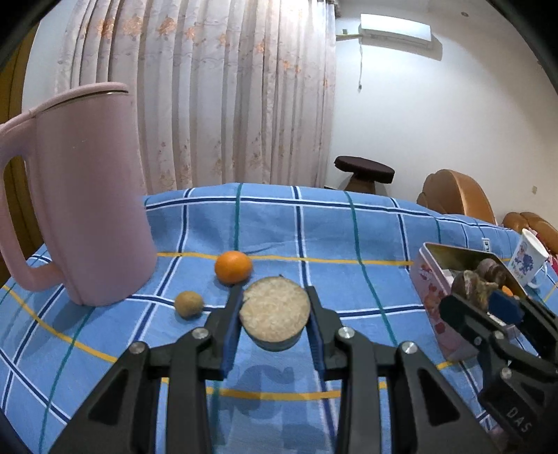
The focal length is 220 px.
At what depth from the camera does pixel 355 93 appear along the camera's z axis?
6.097 ft

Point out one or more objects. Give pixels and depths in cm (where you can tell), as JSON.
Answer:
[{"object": "white printed mug", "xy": [528, 257]}, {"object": "small tan fruit", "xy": [188, 304], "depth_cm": 17.0}, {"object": "tall pink kettle", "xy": [80, 196]}]

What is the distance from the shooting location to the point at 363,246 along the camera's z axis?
26.6 centimetres

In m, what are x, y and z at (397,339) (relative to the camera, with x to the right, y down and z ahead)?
(0.119, 0.096, 0.162)

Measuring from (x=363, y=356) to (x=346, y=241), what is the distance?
21.8cm

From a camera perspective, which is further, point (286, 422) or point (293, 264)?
point (293, 264)

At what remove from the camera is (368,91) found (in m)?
1.782

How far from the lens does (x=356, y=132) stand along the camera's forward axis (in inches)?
82.14

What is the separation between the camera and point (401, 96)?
161.8cm

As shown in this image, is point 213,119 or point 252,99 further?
point 252,99

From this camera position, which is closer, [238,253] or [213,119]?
[238,253]

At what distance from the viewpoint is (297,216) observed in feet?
0.891

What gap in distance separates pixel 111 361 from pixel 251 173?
124.9 centimetres

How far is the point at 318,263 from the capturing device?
0.249 meters

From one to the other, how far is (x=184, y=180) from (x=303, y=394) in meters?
1.008

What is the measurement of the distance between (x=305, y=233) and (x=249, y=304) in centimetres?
18.4

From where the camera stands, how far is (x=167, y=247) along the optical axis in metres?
0.260

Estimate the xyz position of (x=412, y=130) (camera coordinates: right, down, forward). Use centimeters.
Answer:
(153.0, -118.5, 174.8)
